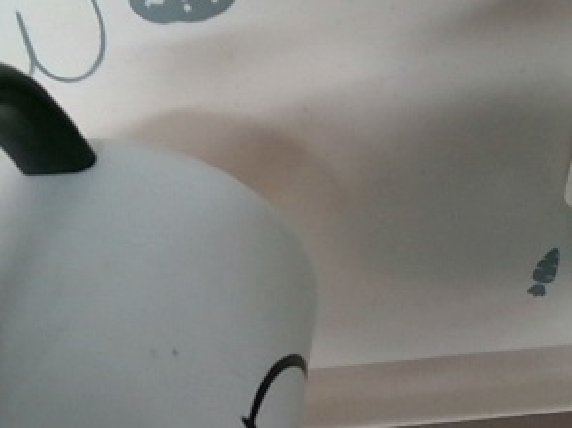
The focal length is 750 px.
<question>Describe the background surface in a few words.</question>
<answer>A pale surface with grey printed drawings</answer>
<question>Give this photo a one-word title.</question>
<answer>Closeup</answer>
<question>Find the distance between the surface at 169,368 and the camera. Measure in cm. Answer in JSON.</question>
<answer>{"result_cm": 12.0}</answer>
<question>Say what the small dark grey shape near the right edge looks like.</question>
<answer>It looks like a small printed carrot with its leafy top pointing down.</answer>
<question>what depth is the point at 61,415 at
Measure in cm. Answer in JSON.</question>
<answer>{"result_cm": 10.8}</answer>
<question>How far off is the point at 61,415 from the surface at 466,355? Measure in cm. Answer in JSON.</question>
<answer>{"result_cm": 16.1}</answer>
